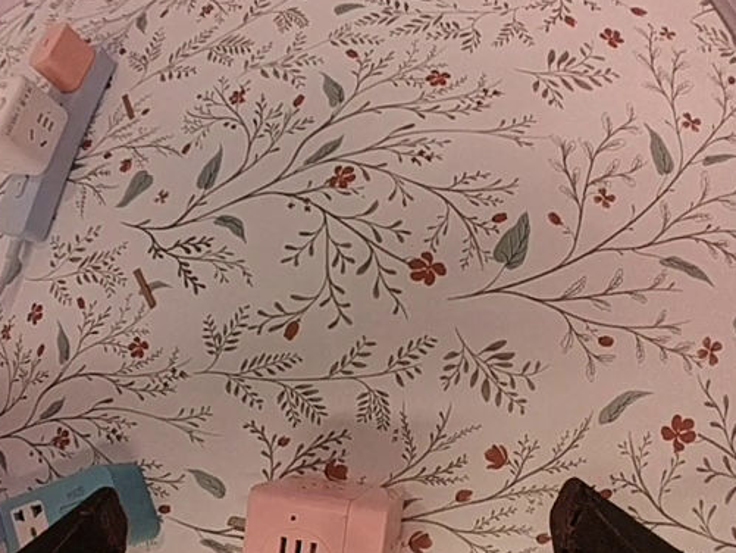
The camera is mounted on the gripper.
Q1. If someone denied that the pink plug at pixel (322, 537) is nearer the camera than the pink cube at pixel (60, 58), would they be right or wrong? Return JSON.
A1. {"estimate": "wrong"}

Q2. After swapping the positions of the pink plug and the pink cube at pixel (60, 58) in an editor, which side of the pink cube at pixel (60, 58) is the pink plug on, right or left? Return JSON.
A2. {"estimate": "left"}

Q3. Would a stick that only spans the distance from the camera to the pink plug be long enough to touch the pink cube at pixel (60, 58) from the camera? Return JSON.
A3. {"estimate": "no"}

Q4. To blur out the pink cube at pixel (60, 58) for privacy, which half of the image can stay sharp, left or right? Return JSON.
A4. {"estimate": "right"}

